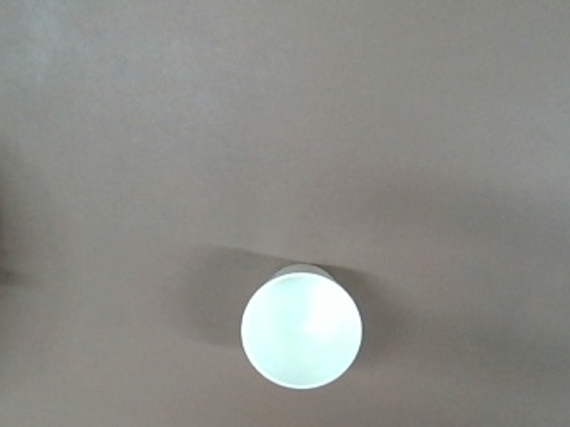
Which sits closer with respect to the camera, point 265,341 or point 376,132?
point 265,341

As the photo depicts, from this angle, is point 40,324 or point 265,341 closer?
point 265,341

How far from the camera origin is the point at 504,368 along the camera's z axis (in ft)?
1.62

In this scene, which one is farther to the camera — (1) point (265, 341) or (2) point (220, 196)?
(2) point (220, 196)

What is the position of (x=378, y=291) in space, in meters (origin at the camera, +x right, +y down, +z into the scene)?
(0.071, 0.060, 0.489)

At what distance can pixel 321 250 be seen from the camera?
486mm

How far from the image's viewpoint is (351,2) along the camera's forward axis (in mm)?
464

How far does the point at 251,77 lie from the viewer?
472 mm

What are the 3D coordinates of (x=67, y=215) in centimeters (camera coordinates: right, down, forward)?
(-16.5, 0.2, 48.7)

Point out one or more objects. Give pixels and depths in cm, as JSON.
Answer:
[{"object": "cup", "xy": [301, 328], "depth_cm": 40.9}]

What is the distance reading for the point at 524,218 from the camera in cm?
47.9

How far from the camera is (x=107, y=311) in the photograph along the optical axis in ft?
1.63

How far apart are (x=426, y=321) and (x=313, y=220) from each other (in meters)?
0.12

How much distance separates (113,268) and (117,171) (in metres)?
0.07

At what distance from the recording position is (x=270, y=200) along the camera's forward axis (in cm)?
48.2

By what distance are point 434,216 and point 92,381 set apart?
0.30 metres

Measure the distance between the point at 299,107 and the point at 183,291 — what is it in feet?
0.54

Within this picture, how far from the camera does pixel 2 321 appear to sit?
0.50 meters
